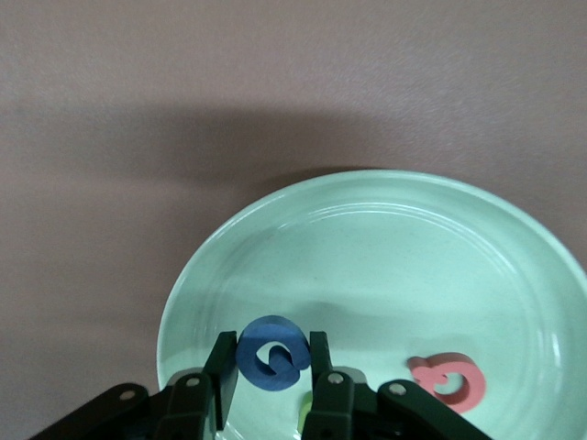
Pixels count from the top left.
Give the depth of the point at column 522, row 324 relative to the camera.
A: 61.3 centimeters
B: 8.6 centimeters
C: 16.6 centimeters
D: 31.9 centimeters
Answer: C: 16.6 centimeters
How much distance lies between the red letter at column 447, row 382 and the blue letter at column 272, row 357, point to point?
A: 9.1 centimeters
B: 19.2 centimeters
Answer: A: 9.1 centimeters
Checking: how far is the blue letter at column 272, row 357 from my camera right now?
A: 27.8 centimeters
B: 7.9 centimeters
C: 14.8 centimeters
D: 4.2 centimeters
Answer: C: 14.8 centimeters
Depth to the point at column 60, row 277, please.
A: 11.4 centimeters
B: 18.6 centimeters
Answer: B: 18.6 centimeters
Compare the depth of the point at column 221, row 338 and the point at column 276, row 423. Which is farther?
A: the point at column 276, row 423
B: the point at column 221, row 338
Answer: A: the point at column 276, row 423
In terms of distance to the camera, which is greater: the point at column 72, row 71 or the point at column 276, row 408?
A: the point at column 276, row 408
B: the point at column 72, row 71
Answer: A: the point at column 276, row 408
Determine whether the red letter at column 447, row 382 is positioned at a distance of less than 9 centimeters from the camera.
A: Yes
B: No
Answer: B: No
